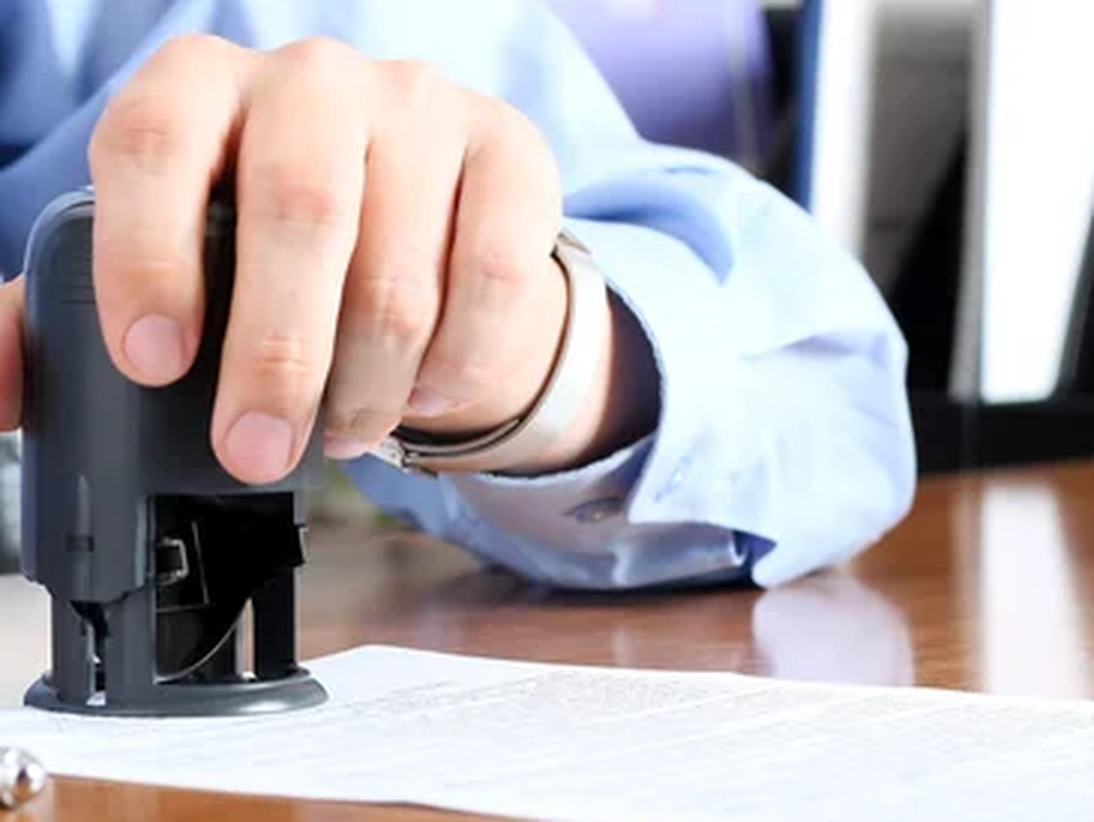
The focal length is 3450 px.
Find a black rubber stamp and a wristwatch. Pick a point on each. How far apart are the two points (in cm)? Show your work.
Black rubber stamp: at (148, 511), depth ≈ 72.5 cm
Wristwatch: at (549, 397), depth ≈ 89.2 cm
Offset in the image plane ≈ 10.7 cm
Depth offset = 89.2 − 72.5 = 16.7 cm
Total distance = √(offset in the image plane² + depth offset²) = √(10.7² + 16.7²) = 19.8 cm
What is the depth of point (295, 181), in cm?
70.7
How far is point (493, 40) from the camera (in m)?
1.123
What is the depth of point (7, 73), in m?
1.168
